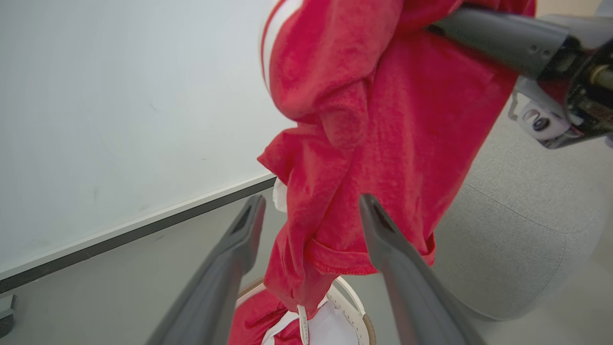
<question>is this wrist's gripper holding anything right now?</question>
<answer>No, its two dark fingers are open and don't appear to be gripping anything.</answer>
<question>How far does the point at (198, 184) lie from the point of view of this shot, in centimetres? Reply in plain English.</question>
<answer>Roughly 73.1cm.</answer>
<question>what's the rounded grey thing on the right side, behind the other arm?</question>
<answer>It looks like a piece of upholstered furniture covered in grey fabric, though only part of it is visible.</answer>
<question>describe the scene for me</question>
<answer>A red garment with some white trim hangs in front of the camera, with a second robot arm or gripper at the upper right. Below it, a round light-coloured basket with more red and white fabric in it sits on a grey floor. There's a plain pale wall with a dark strip along its base on the left, and a grey fabric-covered piece on the right.</answer>
